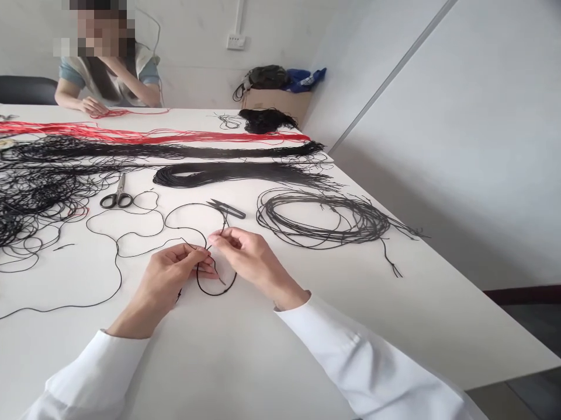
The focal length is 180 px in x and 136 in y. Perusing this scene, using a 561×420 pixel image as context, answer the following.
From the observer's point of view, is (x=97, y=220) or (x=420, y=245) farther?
(x=420, y=245)

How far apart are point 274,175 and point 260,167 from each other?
0.180 ft

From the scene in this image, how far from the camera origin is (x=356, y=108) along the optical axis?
1.501 metres

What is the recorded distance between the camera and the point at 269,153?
61.1 centimetres

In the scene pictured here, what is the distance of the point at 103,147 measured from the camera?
40.8cm

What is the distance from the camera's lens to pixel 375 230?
0.474 metres

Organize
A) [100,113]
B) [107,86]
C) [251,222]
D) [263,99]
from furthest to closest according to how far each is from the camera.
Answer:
1. [263,99]
2. [107,86]
3. [100,113]
4. [251,222]

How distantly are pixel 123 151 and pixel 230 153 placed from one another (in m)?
0.315

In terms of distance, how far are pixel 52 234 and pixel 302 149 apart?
0.730m

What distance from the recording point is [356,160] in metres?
1.339

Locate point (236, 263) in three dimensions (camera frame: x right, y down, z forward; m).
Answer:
(-0.054, 0.091, 0.229)

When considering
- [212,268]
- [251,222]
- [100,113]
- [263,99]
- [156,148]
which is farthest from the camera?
[263,99]

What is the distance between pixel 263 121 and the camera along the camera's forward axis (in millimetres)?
797

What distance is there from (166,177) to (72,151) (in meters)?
0.307

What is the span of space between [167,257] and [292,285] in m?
0.168

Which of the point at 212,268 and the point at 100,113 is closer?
the point at 212,268

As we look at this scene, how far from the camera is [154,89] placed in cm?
70.7

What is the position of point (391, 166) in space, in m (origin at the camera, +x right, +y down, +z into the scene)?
(0.526, -0.293, 1.163)

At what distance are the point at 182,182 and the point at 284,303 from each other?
1.256ft

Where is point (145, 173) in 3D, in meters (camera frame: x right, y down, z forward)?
(-0.341, -0.130, 0.399)

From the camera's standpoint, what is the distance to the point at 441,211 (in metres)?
1.072

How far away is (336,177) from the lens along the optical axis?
616mm
